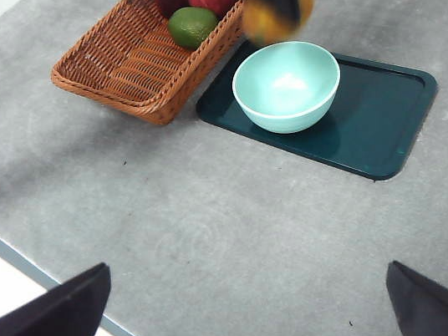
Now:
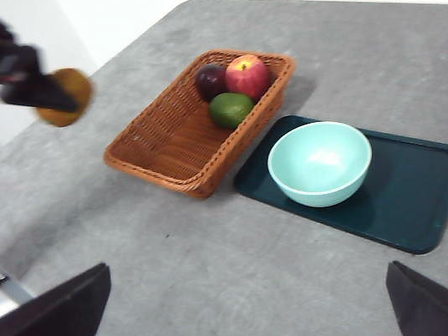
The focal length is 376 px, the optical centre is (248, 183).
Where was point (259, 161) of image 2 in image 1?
[224, 86]
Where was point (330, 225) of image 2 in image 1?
[295, 152]
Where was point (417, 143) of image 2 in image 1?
[387, 68]
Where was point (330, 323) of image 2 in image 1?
[290, 247]
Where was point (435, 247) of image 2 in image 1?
[396, 174]
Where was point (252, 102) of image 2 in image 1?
[217, 18]
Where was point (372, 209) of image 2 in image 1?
[337, 136]
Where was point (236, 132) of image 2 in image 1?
[199, 51]
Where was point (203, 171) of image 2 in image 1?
[162, 93]
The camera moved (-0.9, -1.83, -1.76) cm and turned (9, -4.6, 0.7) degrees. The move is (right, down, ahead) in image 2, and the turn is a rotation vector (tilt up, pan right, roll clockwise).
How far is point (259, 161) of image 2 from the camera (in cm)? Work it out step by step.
In image 1: (224, 86)
Lens distortion: small
Without the rotation = (224, 86) rotated by (-9, 4.6, -0.7) degrees = (254, 147)
Parallax in y = 147 - 161 = -14 px
Pixels from centre = 147 - 183 = -36 px
Depth = (focal length * move down - pixels from centre * move ahead) / parallax = (376 * (-1.83) - (-36) * (-1.76)) / (-14) = (-688.08 - 63.36) / (-14) = -751.44 / (-14) = 53.7 cm
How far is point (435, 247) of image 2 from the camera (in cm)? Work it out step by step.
In image 1: (396, 174)
Lens distortion: small
Without the rotation = (396, 174) rotated by (-9, 4.6, -0.7) degrees = (434, 232)
Parallax in y = 232 - 247 = -15 px
Pixels from centre = 232 - 183 = 49 px
Depth = (focal length * move down - pixels from centre * move ahead) / parallax = (376 * (-1.83) - 49 * (-1.76)) / (-15) = (-688.08 - (-86.24)) / (-15) = -601.84 / (-15) = 40.1 cm
